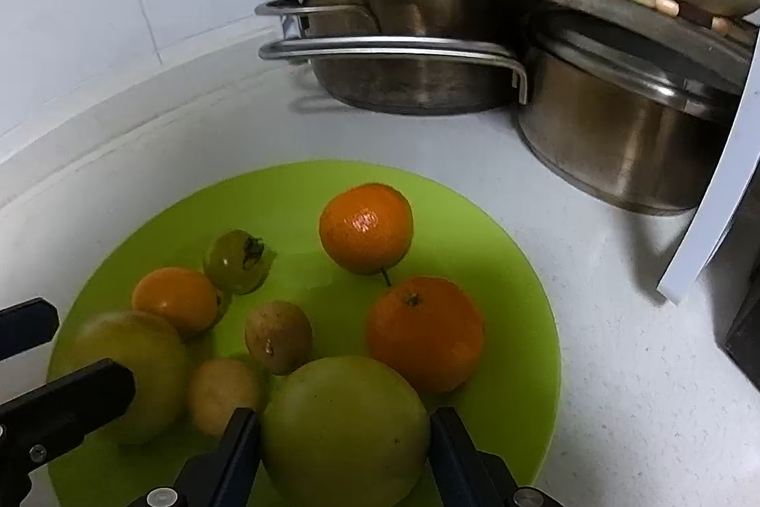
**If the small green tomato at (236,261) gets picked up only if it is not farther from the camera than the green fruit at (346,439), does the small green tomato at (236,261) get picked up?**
no

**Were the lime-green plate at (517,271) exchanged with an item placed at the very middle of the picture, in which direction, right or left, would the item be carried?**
right

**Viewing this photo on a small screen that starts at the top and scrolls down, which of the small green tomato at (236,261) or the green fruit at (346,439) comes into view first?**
the small green tomato

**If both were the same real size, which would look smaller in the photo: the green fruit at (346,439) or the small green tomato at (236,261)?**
the small green tomato

